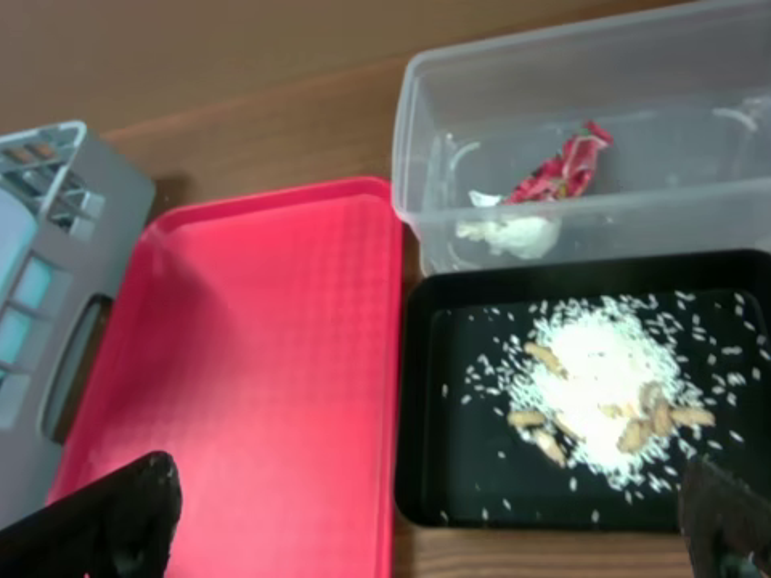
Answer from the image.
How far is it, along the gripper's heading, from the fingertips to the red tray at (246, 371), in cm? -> 31.1
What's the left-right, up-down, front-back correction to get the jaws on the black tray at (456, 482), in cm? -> right: 1.9; down: 20.8; forward: 20.7
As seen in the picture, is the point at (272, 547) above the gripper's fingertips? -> no
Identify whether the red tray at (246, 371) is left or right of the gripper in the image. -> left
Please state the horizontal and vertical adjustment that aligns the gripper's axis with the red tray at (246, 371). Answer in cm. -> left: 16.2; down: 18.5
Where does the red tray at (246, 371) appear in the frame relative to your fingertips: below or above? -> above
